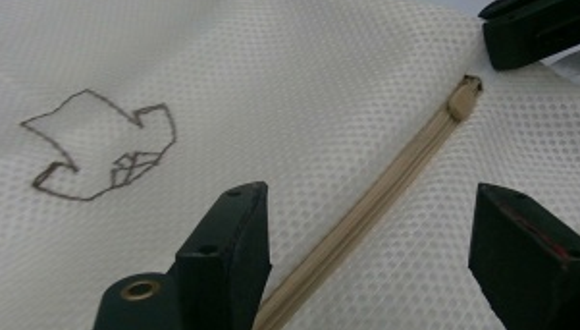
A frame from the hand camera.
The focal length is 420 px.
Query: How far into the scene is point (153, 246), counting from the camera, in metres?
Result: Roughly 0.162 m.
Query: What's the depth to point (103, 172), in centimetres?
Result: It's 19.0 cm away.
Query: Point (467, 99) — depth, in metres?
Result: I'd say 0.187 m.
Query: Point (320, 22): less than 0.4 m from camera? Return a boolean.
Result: True
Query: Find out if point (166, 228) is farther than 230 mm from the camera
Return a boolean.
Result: False
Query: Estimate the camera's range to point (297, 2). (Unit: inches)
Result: Approximately 9.7 in.
